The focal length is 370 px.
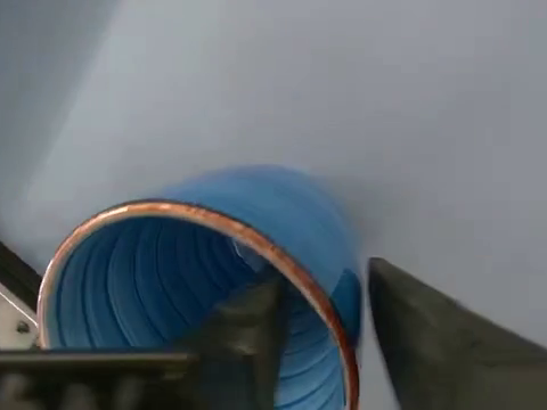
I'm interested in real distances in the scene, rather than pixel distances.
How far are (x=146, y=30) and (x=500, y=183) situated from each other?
17.8 cm

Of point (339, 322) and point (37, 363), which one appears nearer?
point (37, 363)

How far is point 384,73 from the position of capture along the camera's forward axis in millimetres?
156

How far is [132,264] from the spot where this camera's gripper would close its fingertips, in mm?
66

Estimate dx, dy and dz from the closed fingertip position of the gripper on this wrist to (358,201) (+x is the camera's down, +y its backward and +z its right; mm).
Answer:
(-22, -67, 24)

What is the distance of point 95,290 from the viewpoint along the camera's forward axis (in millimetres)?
113

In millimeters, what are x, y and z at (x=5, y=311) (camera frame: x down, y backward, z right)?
(64, -230, -161)

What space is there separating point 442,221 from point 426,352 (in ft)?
0.375

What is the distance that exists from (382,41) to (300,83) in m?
0.039

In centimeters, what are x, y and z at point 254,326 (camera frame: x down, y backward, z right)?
(2.2, -6.6, -0.3)

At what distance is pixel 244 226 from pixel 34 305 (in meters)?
0.212

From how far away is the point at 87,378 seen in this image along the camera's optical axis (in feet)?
0.120

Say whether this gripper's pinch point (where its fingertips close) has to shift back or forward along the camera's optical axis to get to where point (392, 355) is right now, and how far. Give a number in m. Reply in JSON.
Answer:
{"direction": "back", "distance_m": 0.025}

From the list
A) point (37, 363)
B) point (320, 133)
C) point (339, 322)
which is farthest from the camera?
point (320, 133)

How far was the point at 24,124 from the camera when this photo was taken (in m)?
0.216

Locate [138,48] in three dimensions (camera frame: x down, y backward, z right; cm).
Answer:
(-7.6, -18.4, -6.5)

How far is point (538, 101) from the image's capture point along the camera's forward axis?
0.143 metres

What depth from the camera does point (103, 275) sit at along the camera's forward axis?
116 mm

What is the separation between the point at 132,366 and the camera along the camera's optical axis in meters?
0.036

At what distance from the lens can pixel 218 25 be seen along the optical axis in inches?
6.69

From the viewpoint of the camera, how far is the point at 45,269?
0.246 metres

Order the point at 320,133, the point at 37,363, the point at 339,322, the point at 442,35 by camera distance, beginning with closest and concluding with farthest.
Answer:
1. the point at 37,363
2. the point at 339,322
3. the point at 442,35
4. the point at 320,133

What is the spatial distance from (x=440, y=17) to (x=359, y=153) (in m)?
0.063

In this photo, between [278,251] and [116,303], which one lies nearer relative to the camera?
[278,251]

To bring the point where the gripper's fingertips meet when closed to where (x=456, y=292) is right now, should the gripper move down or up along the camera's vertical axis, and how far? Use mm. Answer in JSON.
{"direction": "down", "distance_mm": 23}

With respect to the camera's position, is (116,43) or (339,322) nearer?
(339,322)

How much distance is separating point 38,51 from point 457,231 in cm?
23.0
